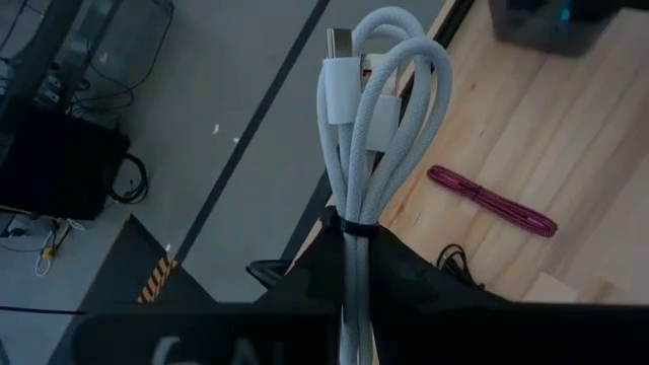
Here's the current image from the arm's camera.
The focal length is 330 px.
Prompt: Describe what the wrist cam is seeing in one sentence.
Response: A bundled white braided cable held up close to the camera, with a wooden tabletop holding a dark pink bundle on the right and a grey floor with black lines and dark equipment on the left.

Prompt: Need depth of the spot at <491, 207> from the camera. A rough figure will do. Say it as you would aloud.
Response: Forty-two centimetres.

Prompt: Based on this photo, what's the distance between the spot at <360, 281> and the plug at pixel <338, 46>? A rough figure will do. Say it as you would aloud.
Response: Seven centimetres.

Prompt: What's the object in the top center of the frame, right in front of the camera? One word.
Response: Cable

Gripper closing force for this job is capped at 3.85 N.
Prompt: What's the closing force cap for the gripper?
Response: 3.85 N

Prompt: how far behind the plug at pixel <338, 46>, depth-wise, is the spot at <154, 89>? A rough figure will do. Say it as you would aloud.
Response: Two hundred fifteen centimetres.

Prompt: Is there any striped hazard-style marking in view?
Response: Yes, orange and black stripes at lower left.

